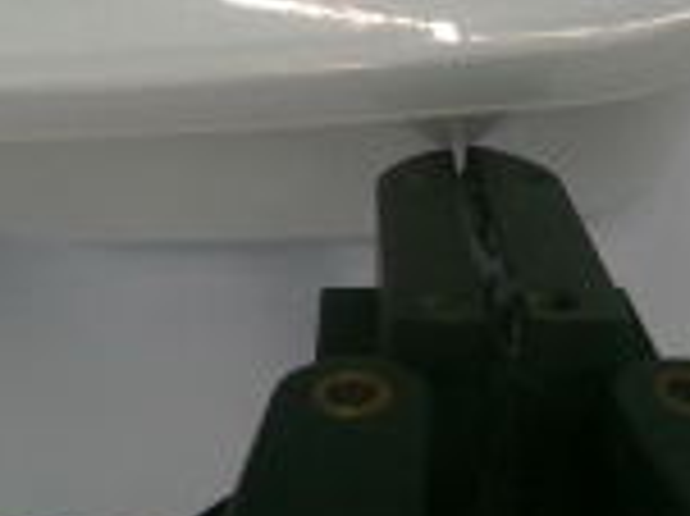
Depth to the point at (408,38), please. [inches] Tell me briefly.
The distance between the lens and the point at (408,38) is 2.8 inches.

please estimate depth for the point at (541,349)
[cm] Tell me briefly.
Relative to the camera, the point at (541,349) sits at a depth of 7.8 centimetres.

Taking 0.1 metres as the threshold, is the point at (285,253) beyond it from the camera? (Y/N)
Y

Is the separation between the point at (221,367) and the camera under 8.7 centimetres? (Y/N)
N

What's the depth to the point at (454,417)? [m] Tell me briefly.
Relative to the camera, the point at (454,417) sits at a depth of 0.080 metres.

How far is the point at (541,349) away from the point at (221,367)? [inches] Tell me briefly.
The real-world distance between the point at (541,349) and the point at (221,367) is approximately 3.0 inches.

